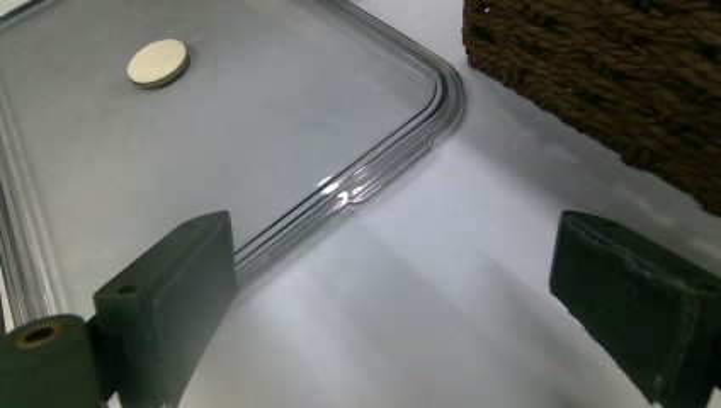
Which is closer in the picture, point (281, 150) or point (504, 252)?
point (504, 252)

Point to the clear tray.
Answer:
[374,182]

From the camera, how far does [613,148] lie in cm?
13.4

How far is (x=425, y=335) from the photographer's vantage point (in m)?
0.116

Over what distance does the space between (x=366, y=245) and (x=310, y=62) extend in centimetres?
10.8

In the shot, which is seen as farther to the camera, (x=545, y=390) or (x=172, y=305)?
(x=545, y=390)

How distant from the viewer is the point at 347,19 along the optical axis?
0.202m

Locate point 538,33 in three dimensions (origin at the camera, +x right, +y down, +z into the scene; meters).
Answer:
(0.064, -0.061, 0.131)

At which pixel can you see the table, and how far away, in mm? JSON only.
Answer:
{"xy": [442, 281], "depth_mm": 124}

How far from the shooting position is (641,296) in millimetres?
65

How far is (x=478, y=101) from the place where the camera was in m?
0.159

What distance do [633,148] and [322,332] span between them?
4.84 inches

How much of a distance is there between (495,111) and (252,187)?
107 mm

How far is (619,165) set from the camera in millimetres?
133

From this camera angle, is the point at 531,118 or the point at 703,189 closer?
the point at 703,189

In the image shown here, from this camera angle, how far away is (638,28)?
0.104 metres

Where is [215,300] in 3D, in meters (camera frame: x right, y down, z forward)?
(-0.031, 0.021, 0.080)

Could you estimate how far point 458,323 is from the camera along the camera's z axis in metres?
0.116

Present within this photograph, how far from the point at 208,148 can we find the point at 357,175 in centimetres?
7.6
